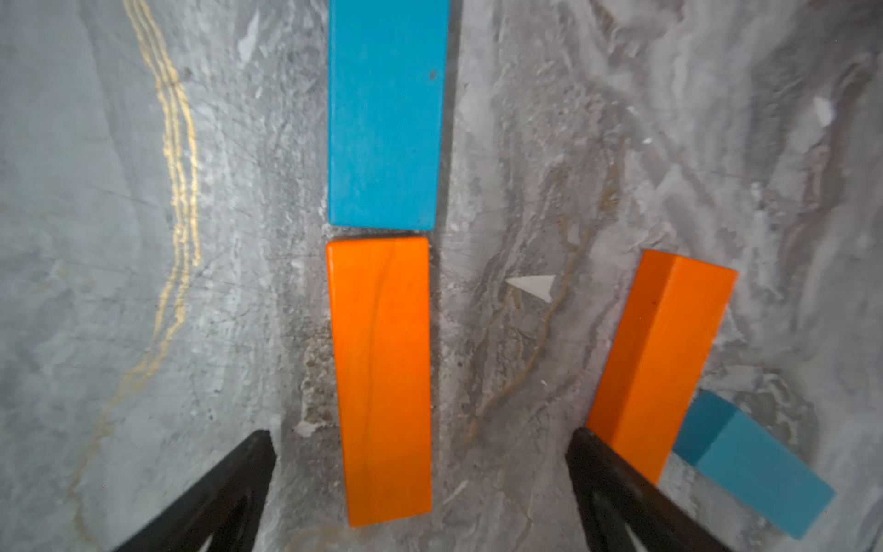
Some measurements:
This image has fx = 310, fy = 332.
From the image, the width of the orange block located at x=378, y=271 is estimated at 3 centimeters.
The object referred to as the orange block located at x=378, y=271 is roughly 9 centimeters long.
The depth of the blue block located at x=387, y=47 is 8 centimeters.
